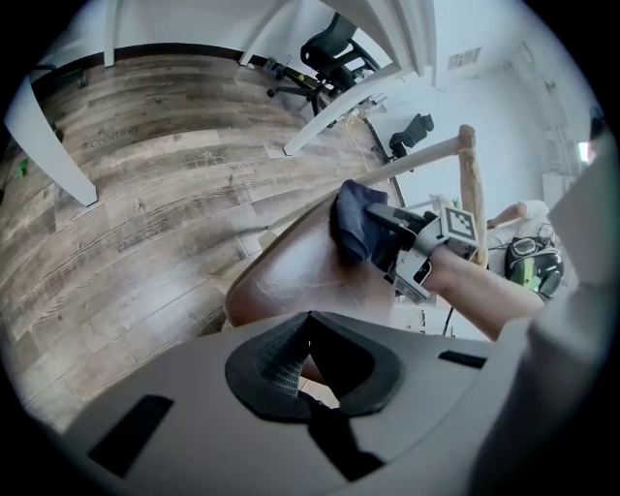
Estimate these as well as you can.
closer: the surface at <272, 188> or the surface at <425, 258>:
surface at <425, 258>
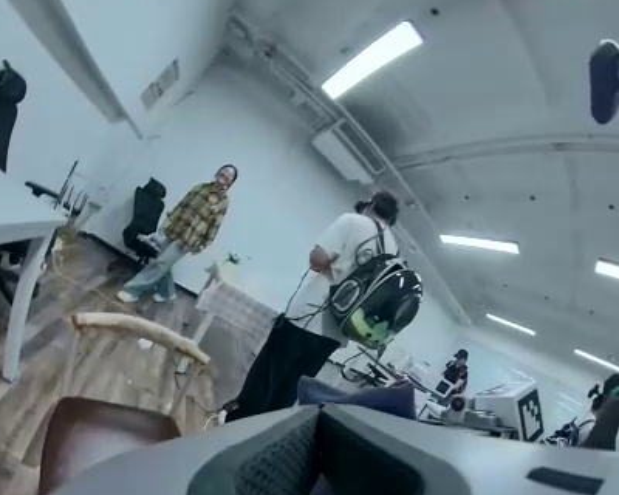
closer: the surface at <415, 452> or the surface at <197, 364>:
surface at <415, 452>
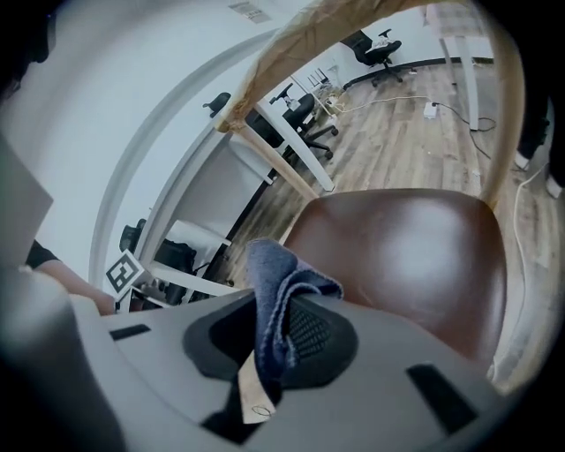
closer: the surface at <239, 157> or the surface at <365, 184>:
surface at <365, 184>
